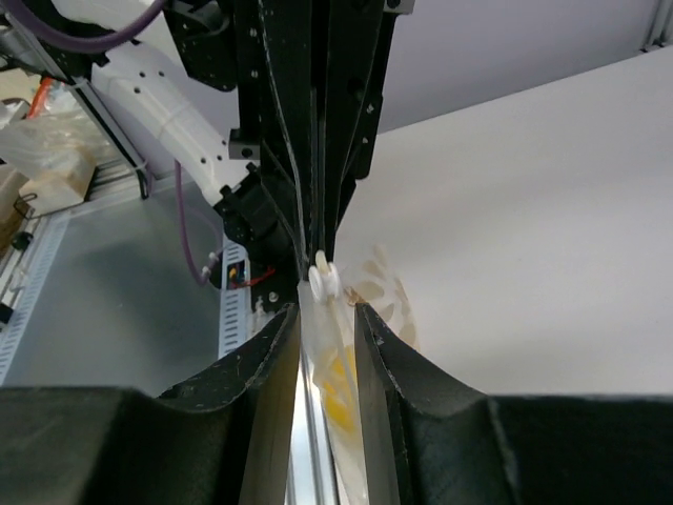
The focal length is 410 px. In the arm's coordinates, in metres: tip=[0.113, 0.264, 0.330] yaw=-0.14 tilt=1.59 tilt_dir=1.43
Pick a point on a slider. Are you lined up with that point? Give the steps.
Slider: at (323, 280)
Where the gripper would land if it went straight down: (404, 496)
Offset right in the image ≈ -0.003 m
Offset up in the image ≈ 0.020 m
Image right, in the arm's axes = (cos(yaw), sin(yaw)) = (cos(-0.14), sin(-0.14)) = (0.990, -0.140)
Image up, in the arm's axes = (-sin(yaw), cos(yaw)) = (0.140, 0.990)
Move = offset right * image right + offset up * image up = -0.003 * (0.990, -0.140) + 0.020 * (0.140, 0.990) = (0.000, 0.020) m
Target = tip + move = (0.113, 0.264) + (0.000, 0.020) = (0.113, 0.284) m
Length of the move = sqrt(0.000^2 + 0.020^2) = 0.02000 m
Lined up (within 0.02 m)? 0.02000 >= 0.02, so no
